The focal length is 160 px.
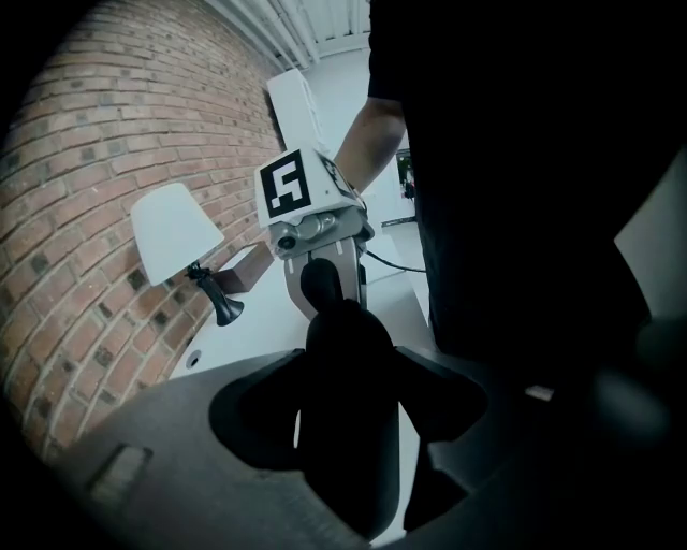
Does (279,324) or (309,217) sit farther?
(279,324)

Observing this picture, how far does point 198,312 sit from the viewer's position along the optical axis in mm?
391

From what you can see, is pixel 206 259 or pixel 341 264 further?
pixel 206 259

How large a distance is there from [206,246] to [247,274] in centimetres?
21.8

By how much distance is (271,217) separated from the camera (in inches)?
5.64

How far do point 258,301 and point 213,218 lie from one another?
0.38m

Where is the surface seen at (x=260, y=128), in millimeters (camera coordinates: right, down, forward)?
(-577, -944, 808)

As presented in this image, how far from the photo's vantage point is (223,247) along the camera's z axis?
53.8 cm

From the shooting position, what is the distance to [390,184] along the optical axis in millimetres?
2120

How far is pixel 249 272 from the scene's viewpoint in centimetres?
49.8

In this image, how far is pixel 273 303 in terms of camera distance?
16.00 inches

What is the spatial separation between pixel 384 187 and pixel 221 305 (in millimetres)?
2336

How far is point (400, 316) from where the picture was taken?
28.7 cm

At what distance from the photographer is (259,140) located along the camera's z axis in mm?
799

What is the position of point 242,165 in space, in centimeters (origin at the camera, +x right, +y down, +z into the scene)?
(-53.0, -52.3, 66.0)

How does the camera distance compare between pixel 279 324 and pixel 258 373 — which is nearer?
pixel 258 373

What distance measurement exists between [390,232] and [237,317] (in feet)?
7.47
